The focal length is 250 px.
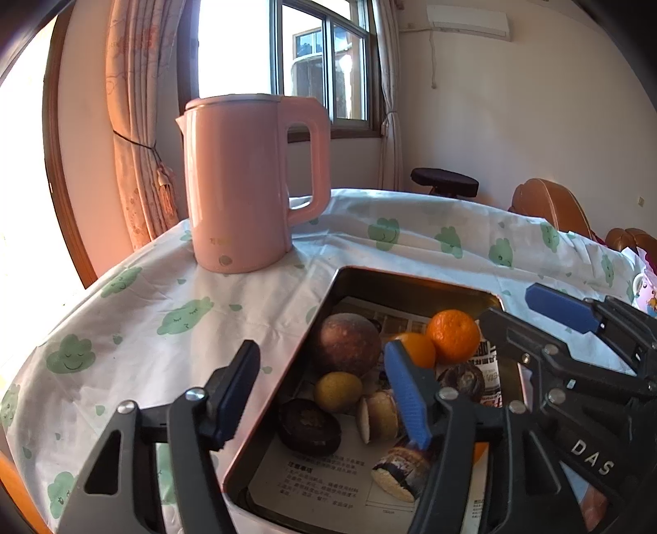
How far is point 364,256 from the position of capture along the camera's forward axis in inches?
12.47

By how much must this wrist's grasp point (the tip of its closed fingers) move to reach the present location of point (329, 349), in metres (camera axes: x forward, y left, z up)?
(0.023, -0.006, -0.008)

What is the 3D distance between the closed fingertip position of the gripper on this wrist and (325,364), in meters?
0.031

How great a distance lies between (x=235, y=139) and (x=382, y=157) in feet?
7.134

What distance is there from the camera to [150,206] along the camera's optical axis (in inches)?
25.66

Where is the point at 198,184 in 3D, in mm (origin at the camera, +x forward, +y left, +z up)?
(249, 141, 111)

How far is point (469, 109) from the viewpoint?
1.613 m

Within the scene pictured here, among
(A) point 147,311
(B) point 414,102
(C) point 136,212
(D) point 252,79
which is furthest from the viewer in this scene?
(B) point 414,102

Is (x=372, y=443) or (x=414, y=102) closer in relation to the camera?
(x=372, y=443)

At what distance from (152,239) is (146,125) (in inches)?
15.23

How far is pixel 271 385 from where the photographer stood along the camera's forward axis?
0.172 metres

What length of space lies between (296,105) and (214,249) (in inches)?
7.80

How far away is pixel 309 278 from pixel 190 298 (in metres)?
0.140

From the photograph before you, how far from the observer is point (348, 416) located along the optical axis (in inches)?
5.91

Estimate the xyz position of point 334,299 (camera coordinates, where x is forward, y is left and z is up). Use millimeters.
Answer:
(220, -11, -16)

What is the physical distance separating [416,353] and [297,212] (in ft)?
0.767

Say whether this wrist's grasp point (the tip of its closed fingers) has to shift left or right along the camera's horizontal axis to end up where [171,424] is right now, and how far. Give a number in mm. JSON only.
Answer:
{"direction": "left", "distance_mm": 45}

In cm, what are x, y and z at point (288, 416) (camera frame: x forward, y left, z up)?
(12.6, 1.8, -7.6)

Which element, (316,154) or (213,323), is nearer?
(213,323)

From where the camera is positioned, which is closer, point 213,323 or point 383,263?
point 213,323

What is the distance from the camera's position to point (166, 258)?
29.6 centimetres

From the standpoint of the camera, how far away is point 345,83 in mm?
1530

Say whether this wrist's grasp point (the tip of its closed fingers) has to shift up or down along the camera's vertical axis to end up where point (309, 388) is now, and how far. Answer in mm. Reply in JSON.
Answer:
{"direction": "down", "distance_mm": 42}

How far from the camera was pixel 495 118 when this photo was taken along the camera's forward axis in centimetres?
151.5

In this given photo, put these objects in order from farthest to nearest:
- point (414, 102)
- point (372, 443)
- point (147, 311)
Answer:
point (414, 102) > point (147, 311) > point (372, 443)

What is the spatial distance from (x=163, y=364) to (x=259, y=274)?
0.156 meters

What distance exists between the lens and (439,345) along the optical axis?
168 millimetres
